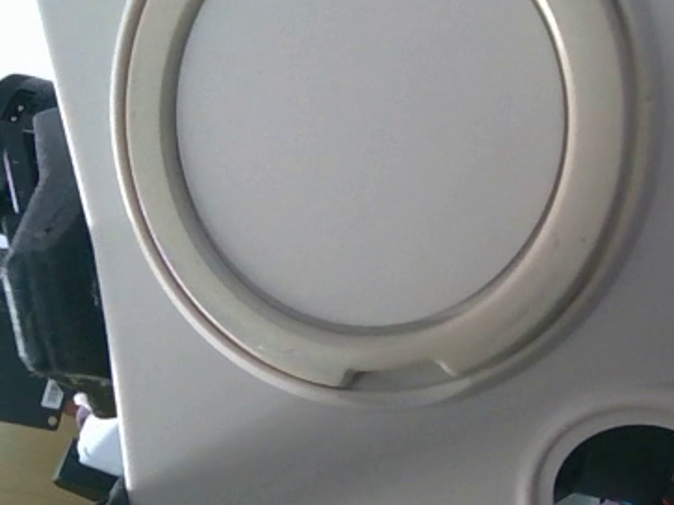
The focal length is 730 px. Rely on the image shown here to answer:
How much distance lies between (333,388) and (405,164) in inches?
0.97

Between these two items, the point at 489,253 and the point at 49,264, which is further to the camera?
the point at 49,264

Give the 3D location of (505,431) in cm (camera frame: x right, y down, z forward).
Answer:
(1.8, 1.9, 7.5)

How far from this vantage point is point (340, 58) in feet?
0.245

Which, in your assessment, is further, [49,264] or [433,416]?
[49,264]

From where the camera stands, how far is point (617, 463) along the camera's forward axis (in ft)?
1.171

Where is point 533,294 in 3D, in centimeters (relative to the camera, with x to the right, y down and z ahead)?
(2.0, 0.4, 7.1)

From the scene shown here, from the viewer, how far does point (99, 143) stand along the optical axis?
0.265 ft

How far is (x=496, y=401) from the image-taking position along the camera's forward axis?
7.5 centimetres

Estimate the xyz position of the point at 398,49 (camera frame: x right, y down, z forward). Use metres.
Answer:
(0.006, -0.020, 0.073)

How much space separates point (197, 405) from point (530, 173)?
0.044 m

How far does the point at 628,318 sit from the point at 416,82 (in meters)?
0.033

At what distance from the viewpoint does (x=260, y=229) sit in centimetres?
7.9

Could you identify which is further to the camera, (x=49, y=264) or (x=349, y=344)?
(x=49, y=264)

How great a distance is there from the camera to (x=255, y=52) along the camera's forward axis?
2.99 inches

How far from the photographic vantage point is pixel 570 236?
0.230 ft

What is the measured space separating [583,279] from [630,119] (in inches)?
0.65

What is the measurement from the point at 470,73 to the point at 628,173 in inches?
0.73

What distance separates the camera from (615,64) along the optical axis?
68mm

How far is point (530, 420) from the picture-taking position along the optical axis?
2.93 inches
